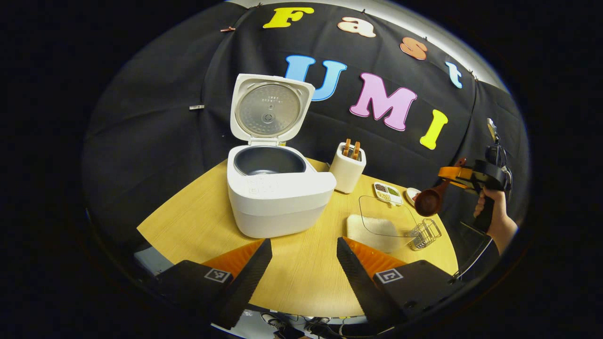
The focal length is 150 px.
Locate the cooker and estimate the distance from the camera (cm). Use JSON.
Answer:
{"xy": [275, 196], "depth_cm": 25.0}

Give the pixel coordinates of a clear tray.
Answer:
[380,225]

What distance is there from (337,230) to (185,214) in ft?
1.530

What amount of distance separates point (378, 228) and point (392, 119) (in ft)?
2.046

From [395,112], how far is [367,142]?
259mm

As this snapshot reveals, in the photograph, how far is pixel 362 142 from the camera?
761 millimetres

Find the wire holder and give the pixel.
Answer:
(425,231)

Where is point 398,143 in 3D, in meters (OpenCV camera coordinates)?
(0.530, -0.187, 0.710)

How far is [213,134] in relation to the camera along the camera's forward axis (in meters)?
0.810

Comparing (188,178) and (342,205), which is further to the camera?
(188,178)

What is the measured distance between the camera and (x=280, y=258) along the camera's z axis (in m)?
0.310

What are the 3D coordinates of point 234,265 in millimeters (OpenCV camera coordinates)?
(-53, 81, 86)

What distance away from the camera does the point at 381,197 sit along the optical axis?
0.608m

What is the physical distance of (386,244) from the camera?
35.4cm

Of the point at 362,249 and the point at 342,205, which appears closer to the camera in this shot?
the point at 362,249

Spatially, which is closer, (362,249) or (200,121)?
(362,249)

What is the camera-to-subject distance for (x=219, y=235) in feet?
1.037

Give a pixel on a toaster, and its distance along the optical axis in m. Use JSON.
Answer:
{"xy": [347, 167], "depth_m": 0.540}

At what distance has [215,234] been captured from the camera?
1.026 ft

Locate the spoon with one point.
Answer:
(429, 200)

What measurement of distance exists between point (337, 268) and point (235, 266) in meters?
0.326

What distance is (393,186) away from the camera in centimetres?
74.4
